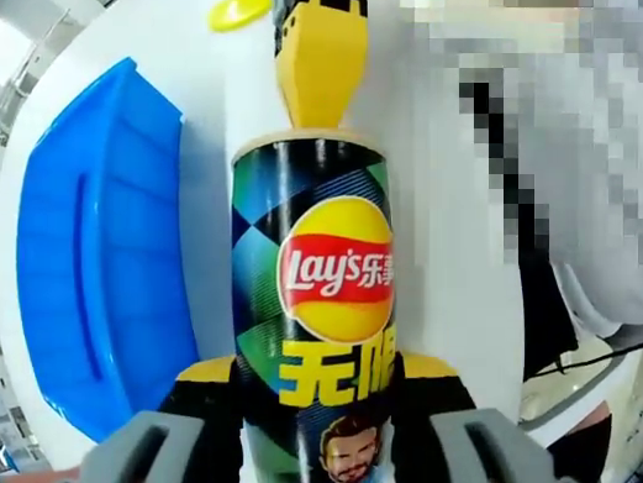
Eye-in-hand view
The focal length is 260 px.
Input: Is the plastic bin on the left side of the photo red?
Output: No, it's blue.
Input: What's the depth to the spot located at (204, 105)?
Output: 16.2 centimetres
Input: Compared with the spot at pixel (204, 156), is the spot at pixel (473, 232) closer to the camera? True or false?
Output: true
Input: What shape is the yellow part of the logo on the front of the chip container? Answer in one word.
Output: Round
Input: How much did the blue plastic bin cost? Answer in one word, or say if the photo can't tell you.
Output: Unknown
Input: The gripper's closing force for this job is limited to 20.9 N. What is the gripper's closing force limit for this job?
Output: 20.9 N
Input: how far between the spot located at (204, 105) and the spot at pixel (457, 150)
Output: 17.9 centimetres
